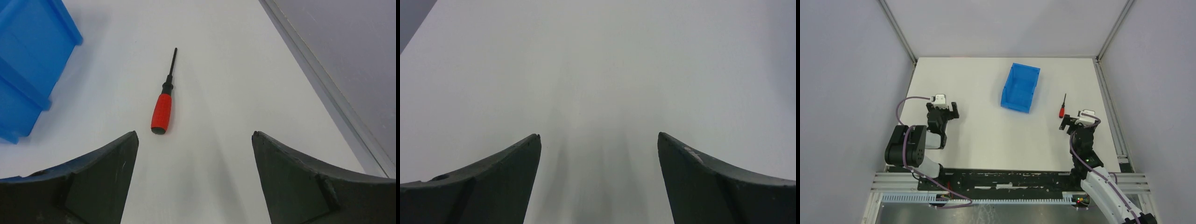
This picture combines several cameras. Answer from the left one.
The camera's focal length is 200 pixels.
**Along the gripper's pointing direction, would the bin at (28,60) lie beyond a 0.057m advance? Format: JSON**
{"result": true}

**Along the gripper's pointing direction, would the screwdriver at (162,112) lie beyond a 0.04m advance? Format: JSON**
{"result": true}

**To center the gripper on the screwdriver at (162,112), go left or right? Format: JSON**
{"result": "left"}

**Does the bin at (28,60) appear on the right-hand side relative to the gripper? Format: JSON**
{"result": false}

